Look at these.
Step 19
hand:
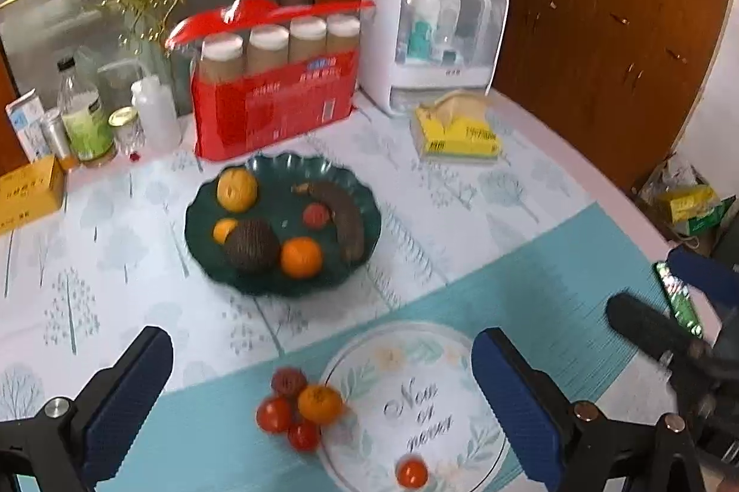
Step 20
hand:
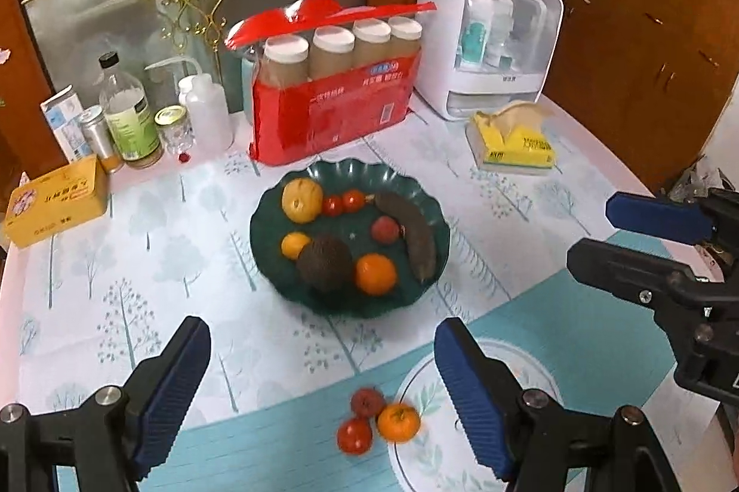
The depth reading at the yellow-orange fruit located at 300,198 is 435 millimetres.
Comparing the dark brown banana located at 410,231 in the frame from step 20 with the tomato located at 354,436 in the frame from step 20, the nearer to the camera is the tomato.
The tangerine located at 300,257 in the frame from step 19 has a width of 46 millimetres.
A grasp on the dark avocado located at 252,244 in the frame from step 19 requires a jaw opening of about 57 millimetres.
